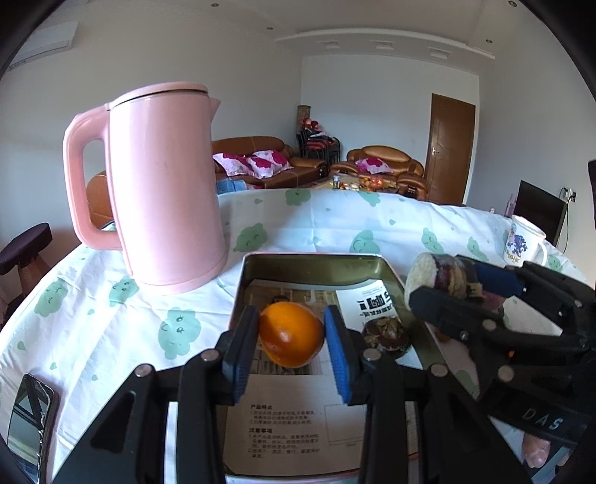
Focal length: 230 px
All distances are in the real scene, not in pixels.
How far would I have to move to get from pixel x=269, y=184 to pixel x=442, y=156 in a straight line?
about 329.1 centimetres
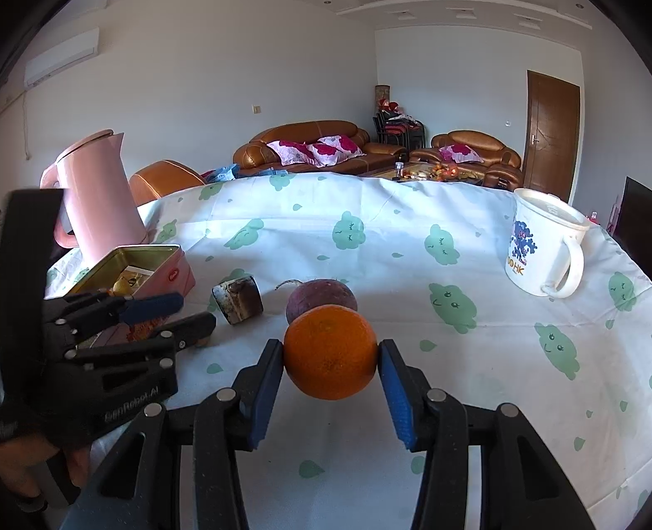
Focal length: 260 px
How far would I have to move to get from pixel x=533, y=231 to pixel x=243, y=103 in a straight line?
about 299.0 centimetres
